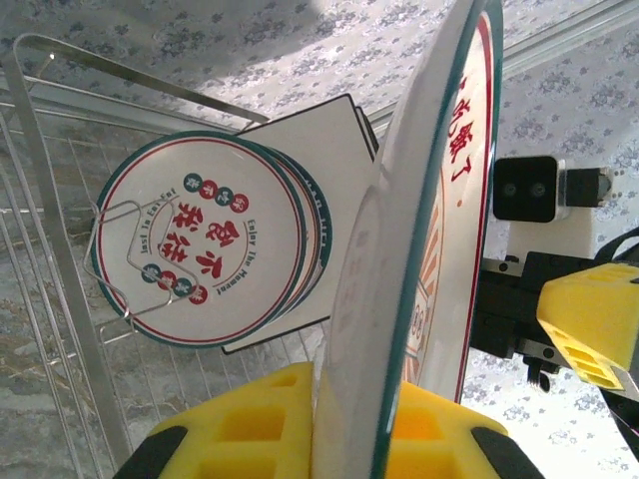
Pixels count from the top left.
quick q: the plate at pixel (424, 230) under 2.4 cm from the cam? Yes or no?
no
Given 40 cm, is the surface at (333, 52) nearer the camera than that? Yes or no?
no
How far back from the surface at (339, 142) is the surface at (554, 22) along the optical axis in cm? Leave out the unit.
23.7
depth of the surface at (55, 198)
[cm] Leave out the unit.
21.3
